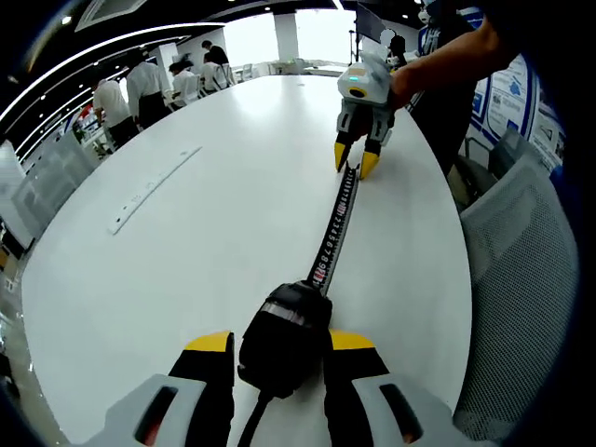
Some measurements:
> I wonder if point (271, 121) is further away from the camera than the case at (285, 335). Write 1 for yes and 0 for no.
1
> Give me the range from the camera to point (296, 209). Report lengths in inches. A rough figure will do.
The camera is 11 inches from point (296, 209).
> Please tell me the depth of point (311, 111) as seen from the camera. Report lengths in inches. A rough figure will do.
Somewhere near 22 inches.
